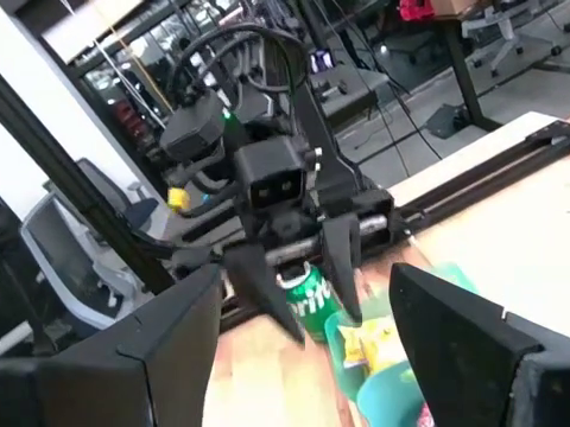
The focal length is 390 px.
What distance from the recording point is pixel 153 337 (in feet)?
0.209

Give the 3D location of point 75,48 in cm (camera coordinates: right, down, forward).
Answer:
(-181.8, -143.5, 326.4)

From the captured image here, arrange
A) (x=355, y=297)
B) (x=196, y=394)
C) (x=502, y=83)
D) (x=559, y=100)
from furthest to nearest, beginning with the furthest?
1. (x=502, y=83)
2. (x=559, y=100)
3. (x=355, y=297)
4. (x=196, y=394)

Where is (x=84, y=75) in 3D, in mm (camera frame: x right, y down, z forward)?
(-1764, -1217, 3323)

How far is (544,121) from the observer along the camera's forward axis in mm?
745

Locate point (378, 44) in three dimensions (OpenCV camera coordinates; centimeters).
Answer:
(90.1, -164.3, 375.7)

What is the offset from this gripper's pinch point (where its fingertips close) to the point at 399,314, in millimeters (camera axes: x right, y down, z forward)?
(22, 7, -10)

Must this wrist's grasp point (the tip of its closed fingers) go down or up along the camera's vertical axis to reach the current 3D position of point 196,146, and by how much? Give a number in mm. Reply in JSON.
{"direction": "up", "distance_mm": 72}

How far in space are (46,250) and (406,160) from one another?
2243 millimetres

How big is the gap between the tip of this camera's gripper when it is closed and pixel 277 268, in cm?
19.7

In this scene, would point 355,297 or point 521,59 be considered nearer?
point 355,297

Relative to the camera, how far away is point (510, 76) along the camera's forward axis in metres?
2.934

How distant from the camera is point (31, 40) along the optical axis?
3154 mm

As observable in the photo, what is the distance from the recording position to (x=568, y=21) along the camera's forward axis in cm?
314.3

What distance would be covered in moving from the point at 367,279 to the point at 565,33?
3.481 meters

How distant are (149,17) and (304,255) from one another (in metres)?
3.688

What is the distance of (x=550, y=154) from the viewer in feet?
2.117

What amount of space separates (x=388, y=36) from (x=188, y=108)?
392.6 centimetres

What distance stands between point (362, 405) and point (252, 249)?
0.219 meters

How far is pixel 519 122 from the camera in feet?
2.591

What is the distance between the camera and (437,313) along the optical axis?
81mm

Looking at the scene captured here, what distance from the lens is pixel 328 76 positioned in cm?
122.9

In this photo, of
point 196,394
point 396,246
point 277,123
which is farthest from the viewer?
point 396,246

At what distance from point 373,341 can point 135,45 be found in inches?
142.12

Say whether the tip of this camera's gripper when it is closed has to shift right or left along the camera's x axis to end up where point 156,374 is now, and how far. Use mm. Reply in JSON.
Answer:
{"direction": "left", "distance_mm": 28}

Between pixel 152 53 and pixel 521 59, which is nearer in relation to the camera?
pixel 521 59
